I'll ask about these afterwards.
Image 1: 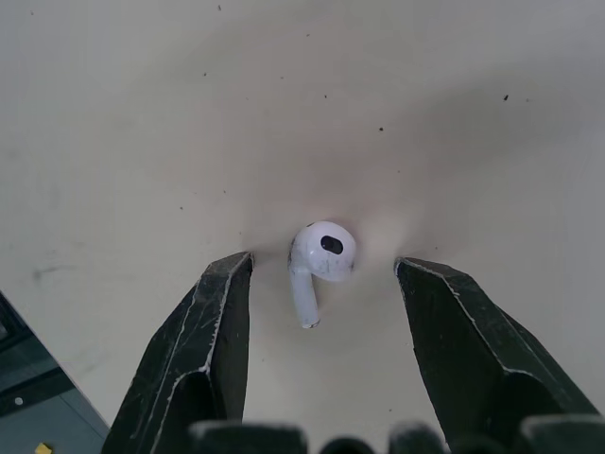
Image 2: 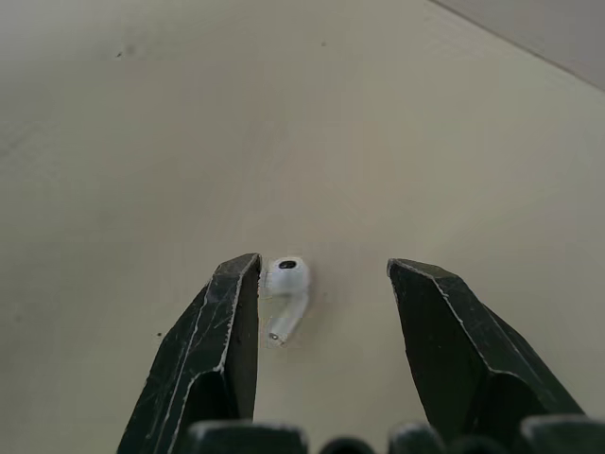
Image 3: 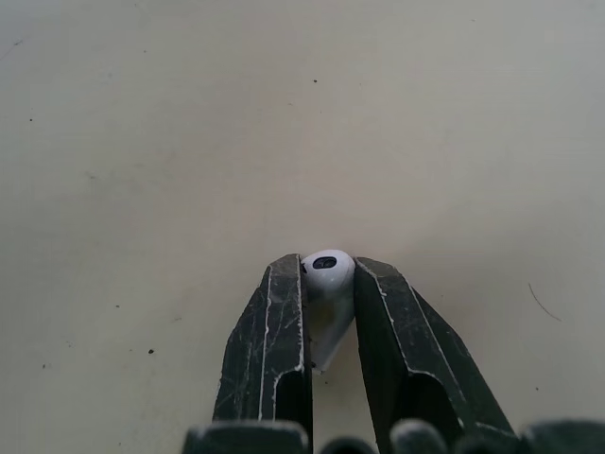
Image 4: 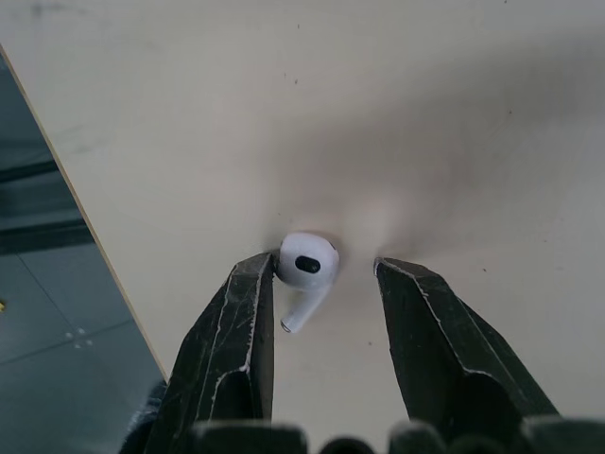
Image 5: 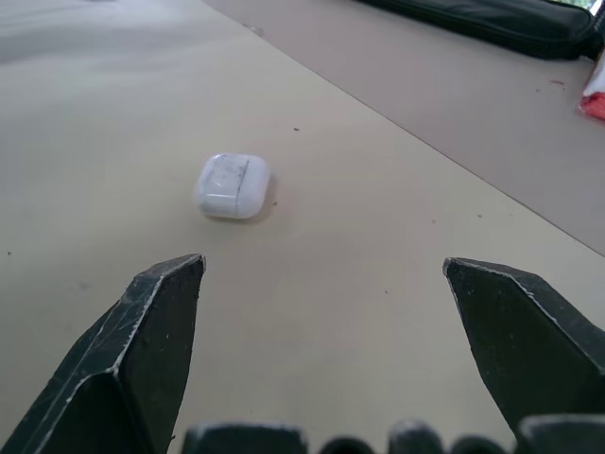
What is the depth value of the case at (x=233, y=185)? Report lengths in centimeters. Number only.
21.3

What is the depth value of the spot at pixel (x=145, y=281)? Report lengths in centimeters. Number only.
7.4

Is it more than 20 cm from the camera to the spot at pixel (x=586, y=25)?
yes

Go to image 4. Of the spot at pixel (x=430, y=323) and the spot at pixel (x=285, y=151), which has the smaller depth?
spot at pixel (x=430, y=323)

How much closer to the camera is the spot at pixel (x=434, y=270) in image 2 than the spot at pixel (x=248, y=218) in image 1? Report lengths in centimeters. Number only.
2.3

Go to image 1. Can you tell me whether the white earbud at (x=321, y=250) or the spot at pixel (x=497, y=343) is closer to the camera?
spot at pixel (x=497, y=343)

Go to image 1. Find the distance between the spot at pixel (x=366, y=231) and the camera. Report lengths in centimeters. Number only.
10.6

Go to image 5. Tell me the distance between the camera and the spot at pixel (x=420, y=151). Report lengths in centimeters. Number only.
28.4

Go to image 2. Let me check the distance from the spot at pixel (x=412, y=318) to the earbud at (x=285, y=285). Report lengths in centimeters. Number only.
4.5

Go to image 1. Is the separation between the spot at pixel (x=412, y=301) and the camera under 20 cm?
yes

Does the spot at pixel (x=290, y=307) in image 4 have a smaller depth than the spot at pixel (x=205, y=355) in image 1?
no

